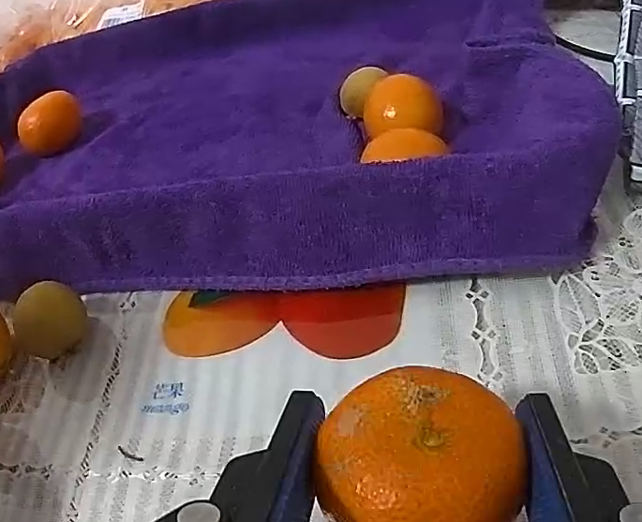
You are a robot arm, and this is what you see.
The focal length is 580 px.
From where the picture was taken, the greenish fruit at (50, 319) is about 0.188 metres away.
Along the camera's viewing axis, the mandarin at (419, 468) is 0.092 metres out.
Of the spot at pixel (410, 479) and the spot at pixel (605, 13), the one sitting further away is the spot at pixel (605, 13).
From the lens, the spot at pixel (396, 176) is about 0.168 metres away.
Depth-wise, of the spot at pixel (108, 283) and the spot at pixel (395, 210), the nearer is the spot at pixel (395, 210).
